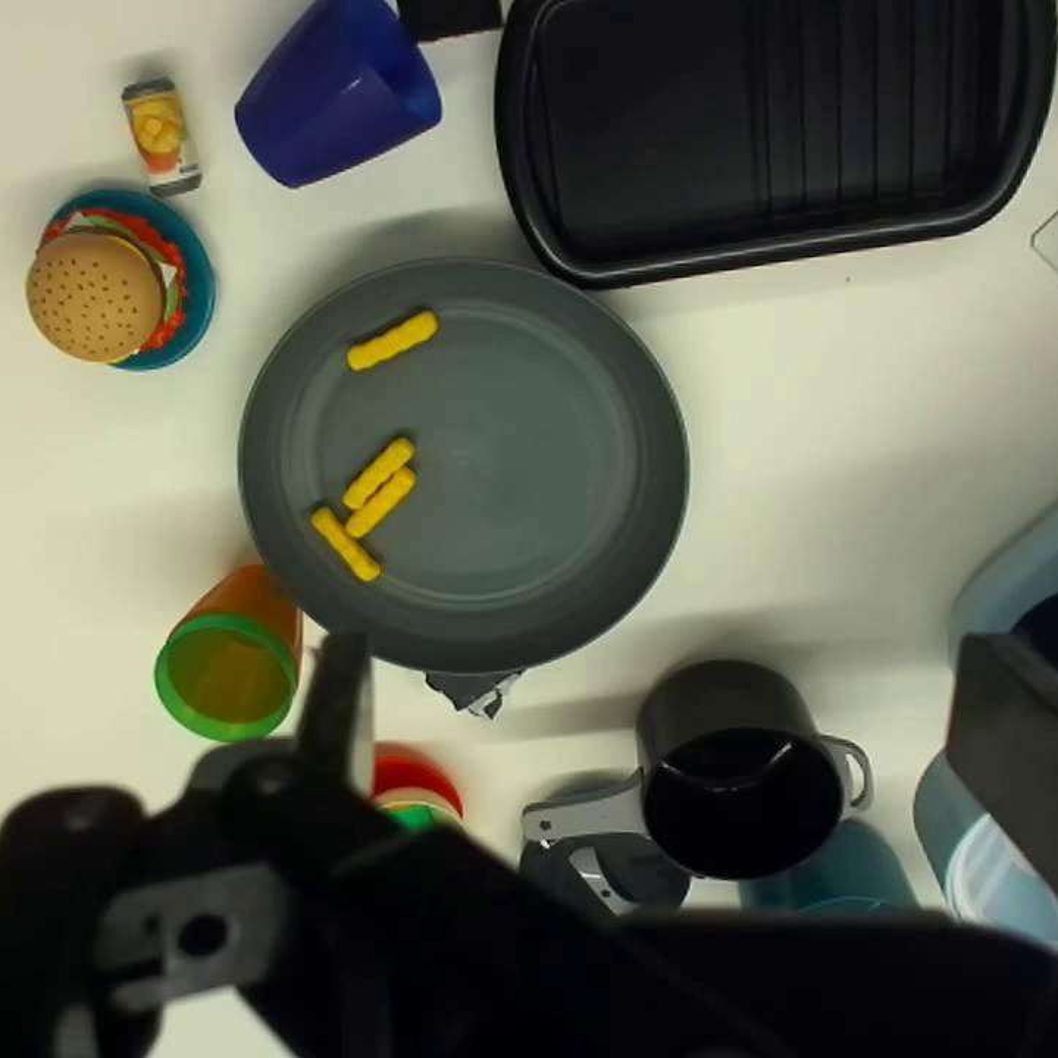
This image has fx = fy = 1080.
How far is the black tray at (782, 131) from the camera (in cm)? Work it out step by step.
True size ~ 25.7 cm
Edges: (497, 144), (1036, 144)
Size in pixels = 1036 - 497 = 539 px
Depth = focal length * true size / size in pixels = 1080 * 25.7 / 539 = 51.5 cm
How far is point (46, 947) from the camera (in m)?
0.09
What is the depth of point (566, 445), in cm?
62.0
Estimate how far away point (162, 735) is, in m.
0.74
